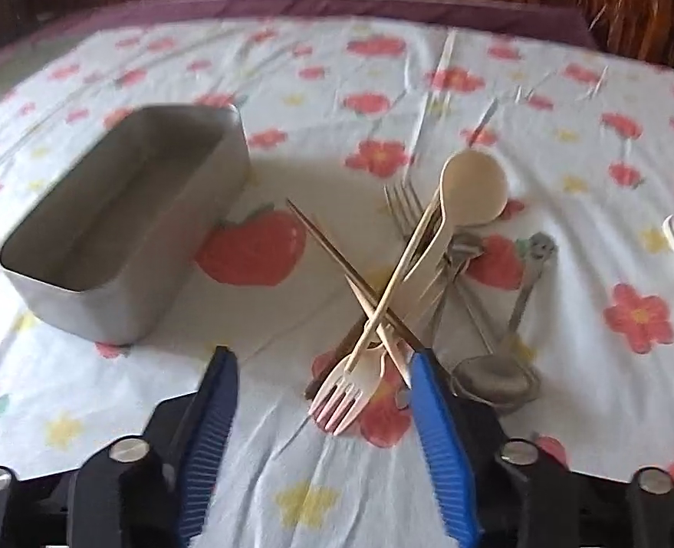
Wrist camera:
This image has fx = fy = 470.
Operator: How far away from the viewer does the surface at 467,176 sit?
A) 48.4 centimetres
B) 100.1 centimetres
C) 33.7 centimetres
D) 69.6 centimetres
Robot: C) 33.7 centimetres
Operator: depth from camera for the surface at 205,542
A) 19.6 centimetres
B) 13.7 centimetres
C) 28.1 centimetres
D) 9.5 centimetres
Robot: A) 19.6 centimetres
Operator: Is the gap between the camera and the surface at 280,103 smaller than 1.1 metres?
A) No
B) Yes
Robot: B) Yes
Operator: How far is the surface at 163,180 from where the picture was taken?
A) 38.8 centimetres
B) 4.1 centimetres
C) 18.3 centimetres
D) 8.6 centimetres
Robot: A) 38.8 centimetres
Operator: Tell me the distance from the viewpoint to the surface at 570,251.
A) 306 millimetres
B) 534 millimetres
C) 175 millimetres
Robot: A) 306 millimetres
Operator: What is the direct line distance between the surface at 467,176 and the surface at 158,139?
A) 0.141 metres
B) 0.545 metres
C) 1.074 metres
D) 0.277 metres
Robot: D) 0.277 metres
